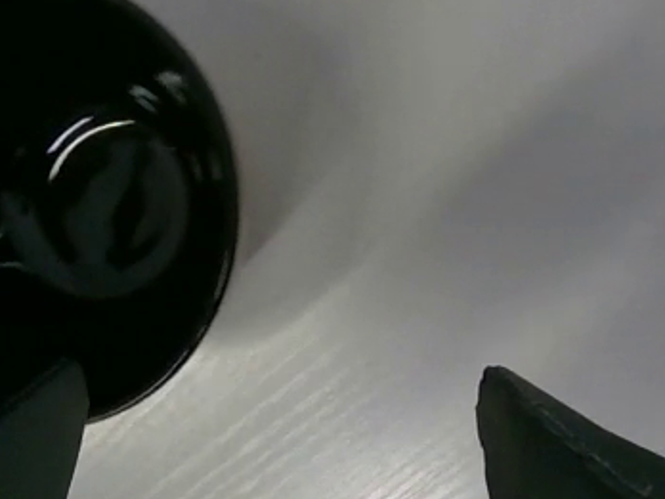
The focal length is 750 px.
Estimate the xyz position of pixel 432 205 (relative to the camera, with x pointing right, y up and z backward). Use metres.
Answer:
(0.029, 0.013, -0.223)

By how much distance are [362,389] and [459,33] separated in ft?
0.355

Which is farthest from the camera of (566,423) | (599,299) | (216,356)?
(216,356)

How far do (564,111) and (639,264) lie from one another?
48 millimetres

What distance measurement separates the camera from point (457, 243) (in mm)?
222

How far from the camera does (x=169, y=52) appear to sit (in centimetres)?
17.3

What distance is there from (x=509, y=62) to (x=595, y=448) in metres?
0.142

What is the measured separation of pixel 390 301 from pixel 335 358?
0.025 metres

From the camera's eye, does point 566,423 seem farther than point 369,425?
No

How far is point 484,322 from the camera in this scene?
0.730ft

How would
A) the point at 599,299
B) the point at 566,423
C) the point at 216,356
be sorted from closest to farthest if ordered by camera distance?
the point at 566,423
the point at 599,299
the point at 216,356

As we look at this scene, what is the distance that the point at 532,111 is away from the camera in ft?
0.709

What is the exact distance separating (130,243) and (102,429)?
6.8 cm

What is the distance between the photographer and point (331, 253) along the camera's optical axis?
0.752 ft

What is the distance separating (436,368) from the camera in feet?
0.742

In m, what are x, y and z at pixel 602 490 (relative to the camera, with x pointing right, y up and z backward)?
(0.031, -0.027, -0.085)

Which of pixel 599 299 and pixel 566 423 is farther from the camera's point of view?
pixel 599 299

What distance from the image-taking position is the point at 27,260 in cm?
22.4

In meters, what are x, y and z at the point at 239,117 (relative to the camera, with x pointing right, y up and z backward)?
(-0.028, 0.040, -0.232)

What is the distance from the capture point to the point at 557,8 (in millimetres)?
213

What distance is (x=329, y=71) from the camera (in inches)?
8.88

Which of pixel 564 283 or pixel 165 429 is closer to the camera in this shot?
pixel 564 283

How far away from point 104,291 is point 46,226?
0.026m
